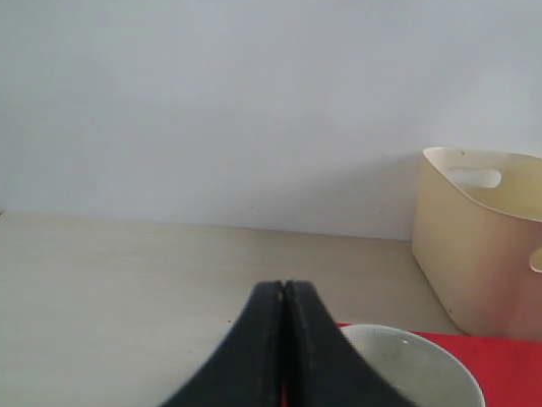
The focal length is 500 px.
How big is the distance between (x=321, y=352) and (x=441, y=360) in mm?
324

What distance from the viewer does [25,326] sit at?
48.2 centimetres

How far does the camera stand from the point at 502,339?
0.503 metres

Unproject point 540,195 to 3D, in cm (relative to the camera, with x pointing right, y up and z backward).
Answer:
(35.2, 1.0, -65.3)

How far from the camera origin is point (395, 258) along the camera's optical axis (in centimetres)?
67.1

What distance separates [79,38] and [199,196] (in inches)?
9.83

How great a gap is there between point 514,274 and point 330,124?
11.51 inches

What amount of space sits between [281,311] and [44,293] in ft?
1.633

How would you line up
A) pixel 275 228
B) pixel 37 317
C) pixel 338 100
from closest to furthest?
pixel 37 317 < pixel 338 100 < pixel 275 228

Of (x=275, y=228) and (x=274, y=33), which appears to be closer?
(x=274, y=33)

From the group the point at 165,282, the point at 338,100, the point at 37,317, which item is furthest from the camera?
the point at 338,100

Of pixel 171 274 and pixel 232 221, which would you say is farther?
pixel 232 221

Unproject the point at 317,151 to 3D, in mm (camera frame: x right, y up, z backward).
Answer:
(63, 71, -671)

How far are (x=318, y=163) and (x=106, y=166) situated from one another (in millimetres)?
288

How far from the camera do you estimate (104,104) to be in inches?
25.57

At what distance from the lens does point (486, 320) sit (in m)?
0.503

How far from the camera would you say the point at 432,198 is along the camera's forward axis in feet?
1.980

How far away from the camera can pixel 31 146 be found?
2.208 ft

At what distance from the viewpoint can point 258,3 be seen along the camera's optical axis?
0.593m

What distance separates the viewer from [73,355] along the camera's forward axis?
45.2cm

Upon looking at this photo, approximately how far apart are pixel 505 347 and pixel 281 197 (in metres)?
0.332

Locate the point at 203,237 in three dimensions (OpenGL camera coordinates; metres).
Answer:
(-0.091, -0.046, -0.681)
